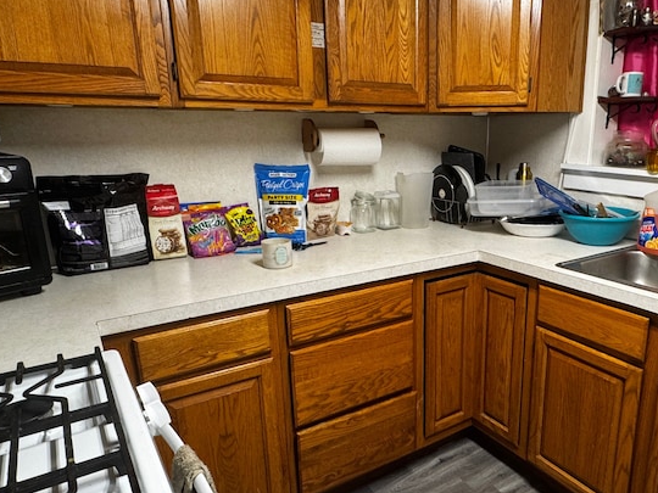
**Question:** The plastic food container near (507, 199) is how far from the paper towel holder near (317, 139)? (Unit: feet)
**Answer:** 2.4

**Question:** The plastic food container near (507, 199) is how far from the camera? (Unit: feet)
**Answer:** 7.5

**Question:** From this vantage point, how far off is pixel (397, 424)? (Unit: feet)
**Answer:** 6.6

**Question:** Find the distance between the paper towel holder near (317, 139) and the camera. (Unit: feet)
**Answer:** 7.1

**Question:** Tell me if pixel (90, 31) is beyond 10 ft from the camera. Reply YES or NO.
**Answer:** NO

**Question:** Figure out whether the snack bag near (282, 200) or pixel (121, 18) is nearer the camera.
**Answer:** pixel (121, 18)

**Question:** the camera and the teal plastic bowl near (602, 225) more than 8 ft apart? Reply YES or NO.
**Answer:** NO

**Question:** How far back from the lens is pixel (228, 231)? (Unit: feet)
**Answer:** 6.5

